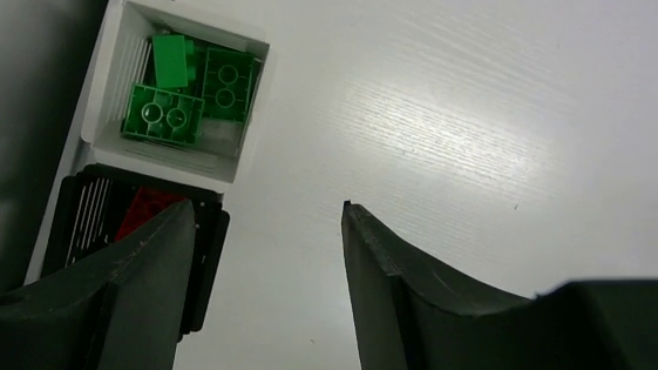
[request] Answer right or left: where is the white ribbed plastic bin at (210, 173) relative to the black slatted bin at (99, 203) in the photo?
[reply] right
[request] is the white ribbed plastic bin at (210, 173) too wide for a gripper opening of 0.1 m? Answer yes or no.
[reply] no
